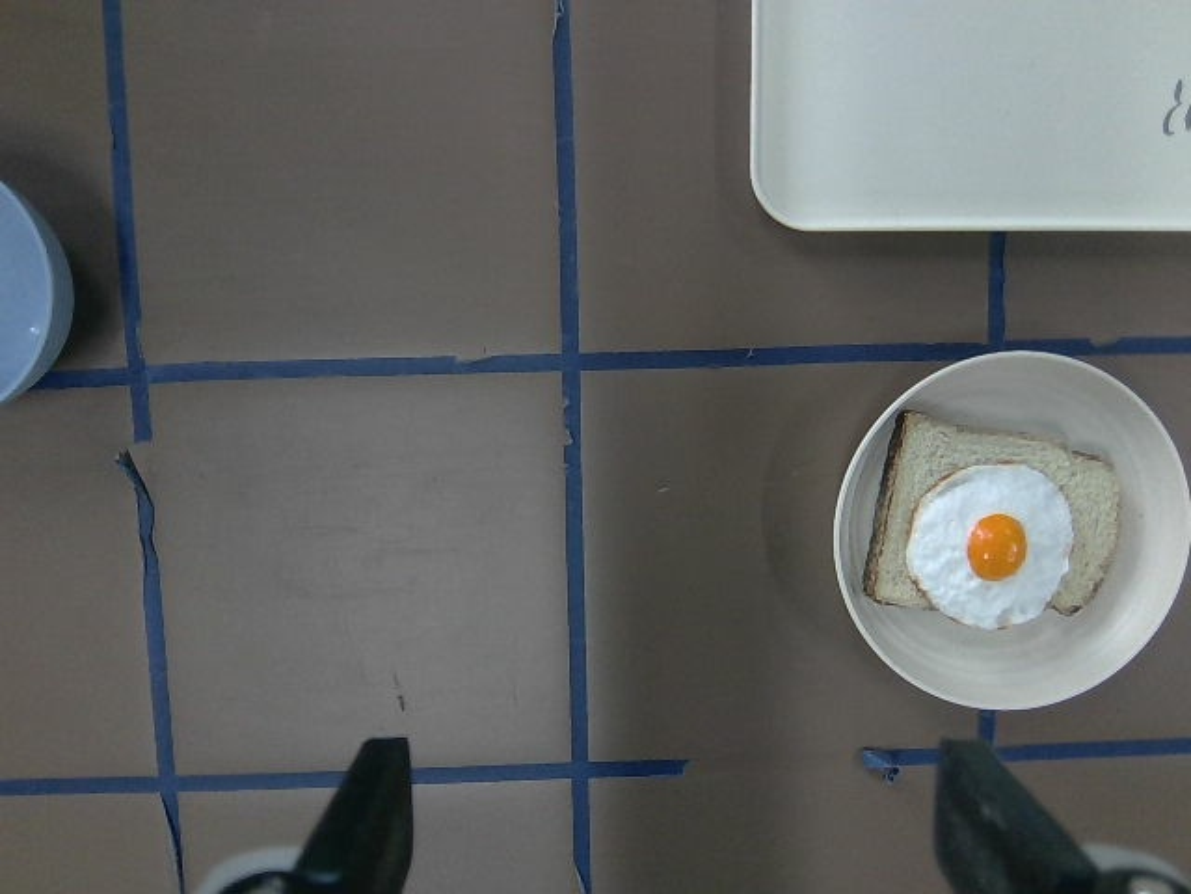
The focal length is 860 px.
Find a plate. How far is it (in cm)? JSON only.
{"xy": [1039, 662], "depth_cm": 49.2}
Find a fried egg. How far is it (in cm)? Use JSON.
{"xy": [990, 529], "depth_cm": 46.5}
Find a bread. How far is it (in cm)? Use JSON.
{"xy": [927, 447], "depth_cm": 47.0}
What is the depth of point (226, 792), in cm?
50.2
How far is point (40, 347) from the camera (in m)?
0.438
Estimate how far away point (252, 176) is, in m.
0.469
